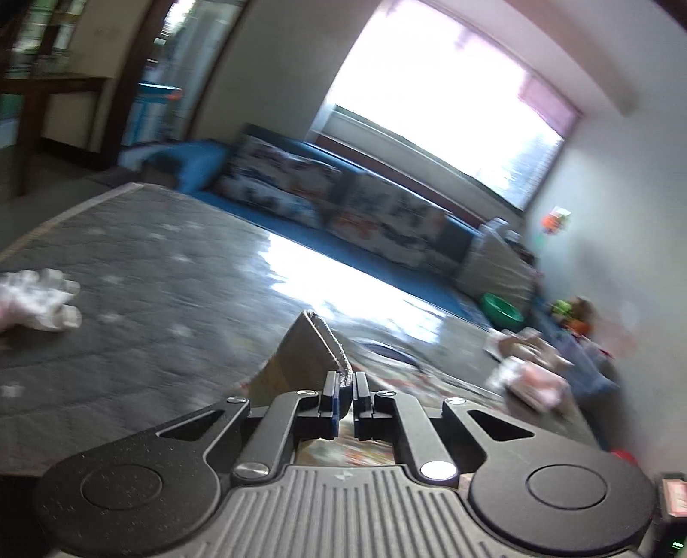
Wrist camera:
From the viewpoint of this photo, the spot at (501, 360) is 66 cm away.
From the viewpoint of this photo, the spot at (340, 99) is 234 cm away.
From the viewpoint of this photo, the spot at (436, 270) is 205 cm away.
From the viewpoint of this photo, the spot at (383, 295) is 65 cm away.
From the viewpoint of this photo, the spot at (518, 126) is 238 cm away.
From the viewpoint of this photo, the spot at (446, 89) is 227 cm away.
